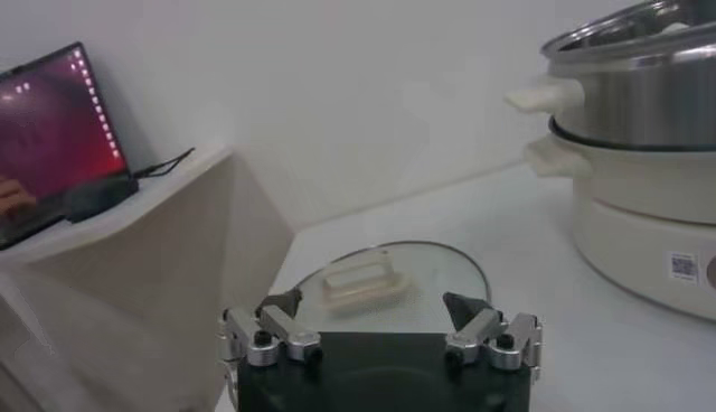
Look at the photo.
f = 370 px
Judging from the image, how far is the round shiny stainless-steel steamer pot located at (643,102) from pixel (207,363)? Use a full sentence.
A straight line from the round shiny stainless-steel steamer pot located at (643,102) to pixel (207,363) would be 100.1 cm long.
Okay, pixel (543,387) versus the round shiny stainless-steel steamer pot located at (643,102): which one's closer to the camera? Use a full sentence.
Of the two, pixel (543,387) and the round shiny stainless-steel steamer pot located at (643,102), the one nearest the camera is the round shiny stainless-steel steamer pot located at (643,102).
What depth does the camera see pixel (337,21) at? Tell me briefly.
The scene depth at pixel (337,21) is 59.0 cm.
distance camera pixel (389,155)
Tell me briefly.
The range from the camera to pixel (389,155) is 67.5 cm.
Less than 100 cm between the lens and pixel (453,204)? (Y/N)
Y.
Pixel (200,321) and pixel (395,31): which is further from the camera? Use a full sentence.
Of pixel (200,321) and pixel (395,31), the one sitting further away is pixel (200,321).
